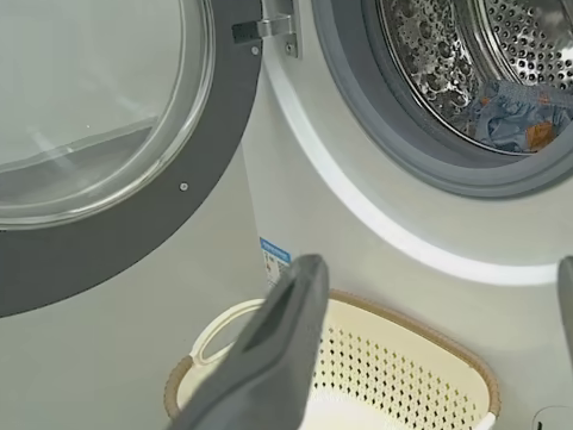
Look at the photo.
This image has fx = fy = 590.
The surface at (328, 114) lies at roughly 58.1 centimetres from the camera.
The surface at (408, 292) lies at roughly 57.0 centimetres from the camera.
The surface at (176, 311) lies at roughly 86.7 centimetres from the camera.
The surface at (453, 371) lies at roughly 54.2 centimetres from the camera.
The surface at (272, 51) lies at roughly 59.6 centimetres from the camera.
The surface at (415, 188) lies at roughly 52.8 centimetres from the camera.
